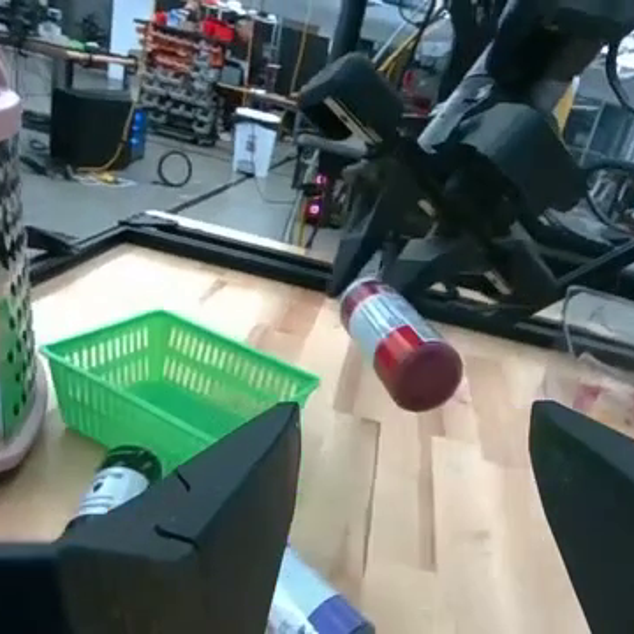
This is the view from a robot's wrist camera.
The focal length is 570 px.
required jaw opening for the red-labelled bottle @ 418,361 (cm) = 3.3
